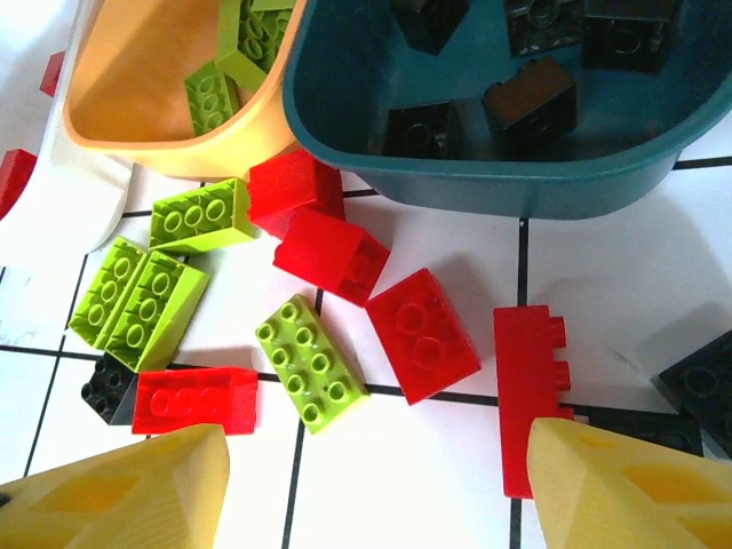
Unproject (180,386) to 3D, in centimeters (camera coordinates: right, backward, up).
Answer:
(-9.4, -22.9, -5.4)

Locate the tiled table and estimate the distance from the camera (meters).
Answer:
(641,285), 0.175 meters

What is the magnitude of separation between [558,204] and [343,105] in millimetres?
114

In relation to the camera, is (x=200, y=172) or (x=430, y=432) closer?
(x=430, y=432)

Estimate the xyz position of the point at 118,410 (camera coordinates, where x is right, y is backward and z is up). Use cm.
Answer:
(-13.5, -24.5, -7.1)

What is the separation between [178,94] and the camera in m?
0.320

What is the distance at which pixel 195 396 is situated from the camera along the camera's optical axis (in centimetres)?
22.2

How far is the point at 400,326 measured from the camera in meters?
0.188

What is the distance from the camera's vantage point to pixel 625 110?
0.192 meters

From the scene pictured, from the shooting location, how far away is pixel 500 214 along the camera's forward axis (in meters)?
0.194

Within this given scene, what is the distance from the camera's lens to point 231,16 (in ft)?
0.879

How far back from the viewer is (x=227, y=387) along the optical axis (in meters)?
0.216

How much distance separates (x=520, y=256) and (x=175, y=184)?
23.0cm

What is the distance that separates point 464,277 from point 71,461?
0.858ft

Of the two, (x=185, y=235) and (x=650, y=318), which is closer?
(x=650, y=318)

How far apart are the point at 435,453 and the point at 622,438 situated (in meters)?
0.121

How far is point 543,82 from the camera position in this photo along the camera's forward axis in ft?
0.584

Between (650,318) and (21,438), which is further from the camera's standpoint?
(21,438)
